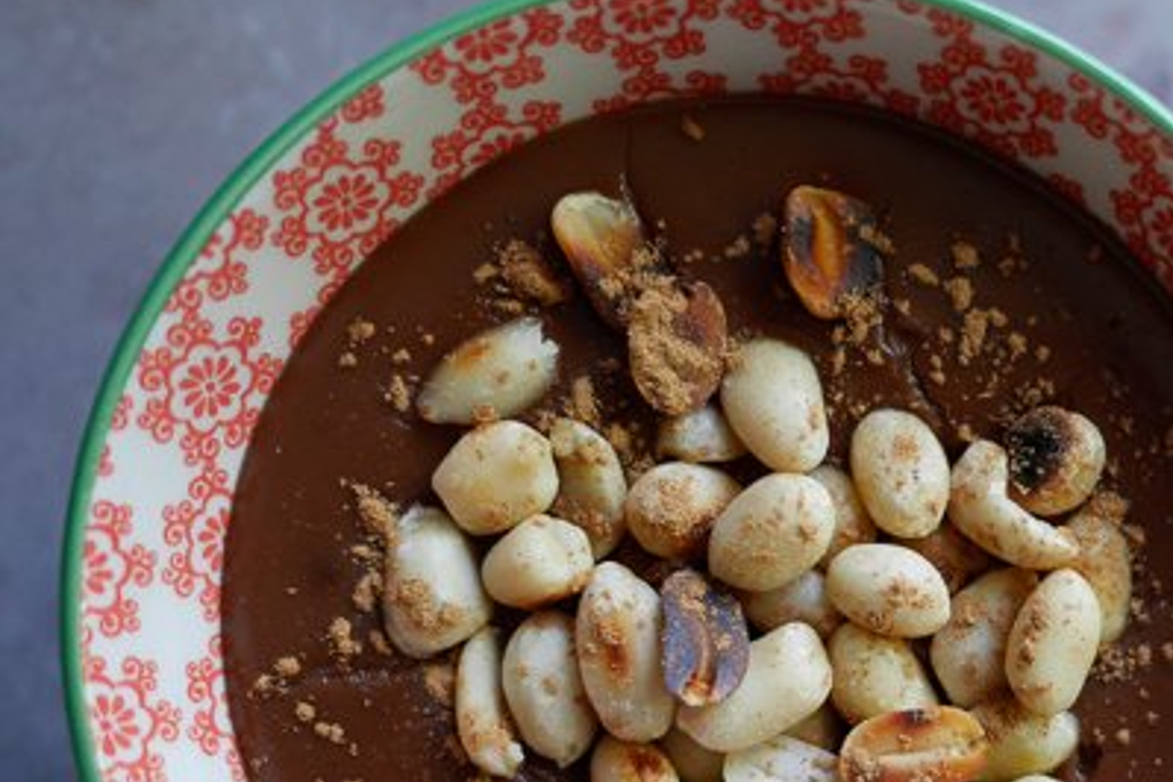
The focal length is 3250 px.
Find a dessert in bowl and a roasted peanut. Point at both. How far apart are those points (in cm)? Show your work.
Dessert in bowl: pixel (962, 342), depth: about 29.4 cm
Roasted peanut: pixel (624, 654), depth: about 29.0 cm
Gap across the image: about 4.1 cm
Depth gap = 29.4 - 29.0 = 0.4 cm
Distance = sqrt(gap across the image^2 + depth gap^2) = sqrt(4.1^2 + 0.4^2) = 4.1 cm
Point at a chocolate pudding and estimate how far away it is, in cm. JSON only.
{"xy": [921, 354], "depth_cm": 29.5}
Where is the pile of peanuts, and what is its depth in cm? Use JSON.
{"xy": [765, 636], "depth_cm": 29.4}
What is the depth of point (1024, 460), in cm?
29.3
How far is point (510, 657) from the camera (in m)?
0.29
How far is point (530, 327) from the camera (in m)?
0.29
